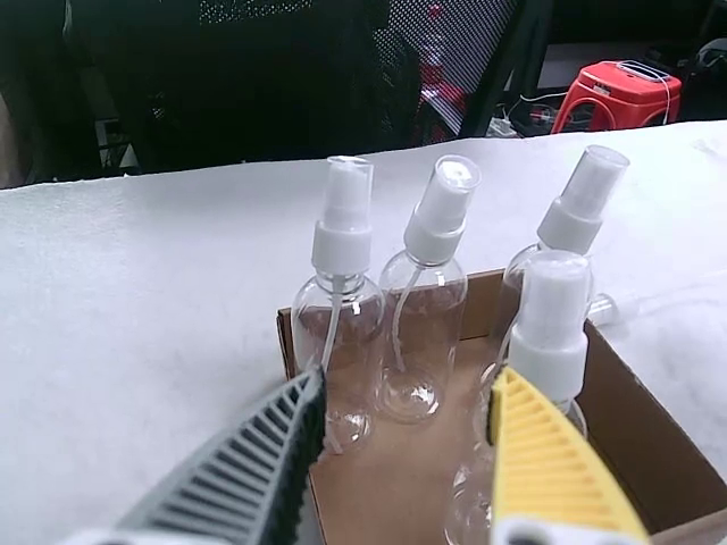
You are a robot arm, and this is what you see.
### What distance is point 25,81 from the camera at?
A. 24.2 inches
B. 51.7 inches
B. 51.7 inches

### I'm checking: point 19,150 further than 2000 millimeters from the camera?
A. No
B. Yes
A. No

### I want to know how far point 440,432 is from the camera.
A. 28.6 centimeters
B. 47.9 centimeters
A. 28.6 centimeters

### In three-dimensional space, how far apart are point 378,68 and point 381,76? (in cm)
1.0 centimeters

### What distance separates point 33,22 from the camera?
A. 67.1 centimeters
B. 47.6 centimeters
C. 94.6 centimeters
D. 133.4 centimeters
D. 133.4 centimeters

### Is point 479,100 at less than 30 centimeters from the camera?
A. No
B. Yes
A. No

